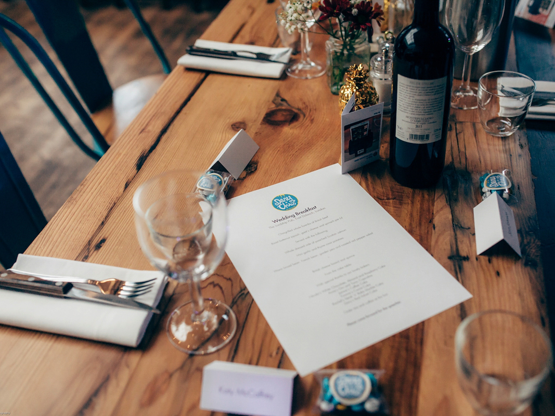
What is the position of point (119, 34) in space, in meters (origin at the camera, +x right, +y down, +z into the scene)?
(-1.27, -1.40, 3.53)

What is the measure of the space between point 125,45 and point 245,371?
3378mm

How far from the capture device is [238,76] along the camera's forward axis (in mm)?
1143

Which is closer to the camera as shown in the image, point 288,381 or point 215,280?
point 288,381

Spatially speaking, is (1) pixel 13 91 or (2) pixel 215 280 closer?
(2) pixel 215 280

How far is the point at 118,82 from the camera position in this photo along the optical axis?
9.45 ft

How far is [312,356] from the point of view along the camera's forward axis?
1.77ft

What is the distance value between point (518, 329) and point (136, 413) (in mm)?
451

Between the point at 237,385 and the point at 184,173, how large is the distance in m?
0.30

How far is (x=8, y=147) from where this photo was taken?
0.99 meters

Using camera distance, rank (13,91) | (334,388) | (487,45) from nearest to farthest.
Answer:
(334,388), (487,45), (13,91)

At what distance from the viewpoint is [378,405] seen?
18.6 inches

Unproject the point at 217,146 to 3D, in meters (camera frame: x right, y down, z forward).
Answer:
(-0.13, -0.13, 0.91)

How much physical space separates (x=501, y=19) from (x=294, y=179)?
1.77 feet

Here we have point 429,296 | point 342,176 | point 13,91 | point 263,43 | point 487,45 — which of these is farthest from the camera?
point 13,91

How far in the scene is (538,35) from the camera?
1.17 meters

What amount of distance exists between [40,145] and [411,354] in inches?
98.5

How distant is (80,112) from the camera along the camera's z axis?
49.0 inches

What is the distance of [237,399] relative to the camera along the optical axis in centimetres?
50

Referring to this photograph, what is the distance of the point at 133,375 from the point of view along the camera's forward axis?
54 centimetres

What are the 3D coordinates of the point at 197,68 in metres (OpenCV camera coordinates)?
(-0.21, -0.37, 1.17)

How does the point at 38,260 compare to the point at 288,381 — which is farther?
the point at 38,260

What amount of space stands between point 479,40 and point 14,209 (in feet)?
3.51
